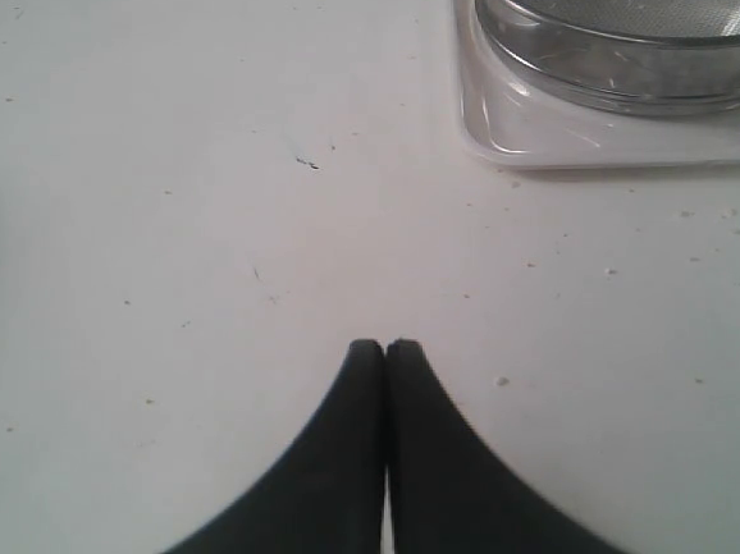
Operator: What move in the plane perpendicular to the gripper's axis makes the tool tip face the sieve head-on? Use cm.
Robot: Right 14.1 centimetres / up 5.0 centimetres
Operator: Moving forward 20 centimetres along where it's aimed, does the hand stay short of the sieve?
Robot: Yep
